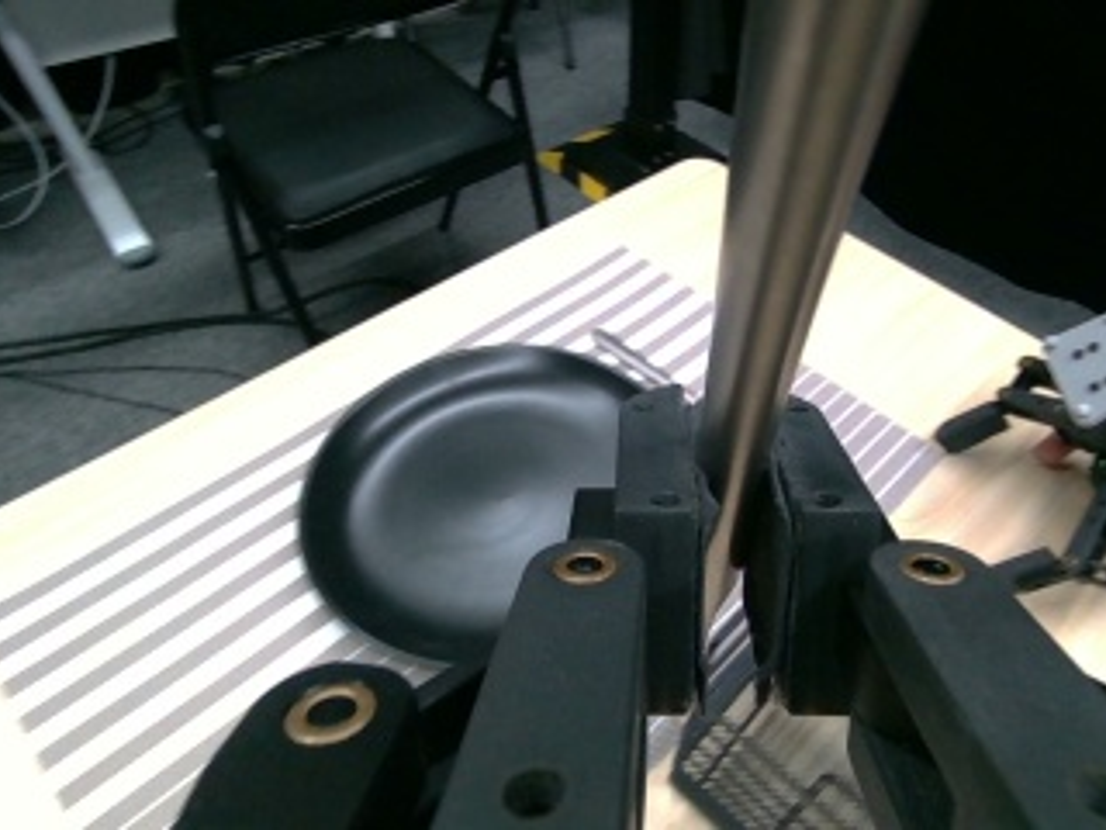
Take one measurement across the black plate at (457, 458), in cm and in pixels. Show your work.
Actual size: about 19.4 cm
Edges: (352, 622), (548, 350)
Size in the image = sqrt((548 - 352)^2 + (622 - 350)^2) = 335 px
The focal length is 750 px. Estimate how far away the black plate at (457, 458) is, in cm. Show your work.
Distance from the camera = focal length * actual size / size in the image = 750 * 19.4 / 335 = 43.4 cm
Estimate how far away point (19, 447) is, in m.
1.214
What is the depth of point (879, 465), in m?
0.458
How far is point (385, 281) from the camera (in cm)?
147.7
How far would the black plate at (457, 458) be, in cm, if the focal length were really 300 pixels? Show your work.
Distance from the camera = focal length * actual size / size in the image = 300 * 19.4 / 335 = 17.4 cm
